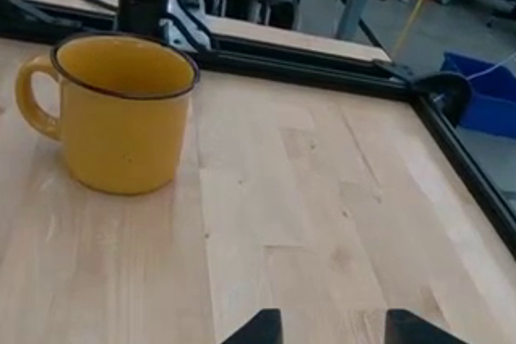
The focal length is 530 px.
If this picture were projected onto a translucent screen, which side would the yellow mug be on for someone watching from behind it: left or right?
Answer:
Right.
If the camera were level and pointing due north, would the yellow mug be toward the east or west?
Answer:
West.
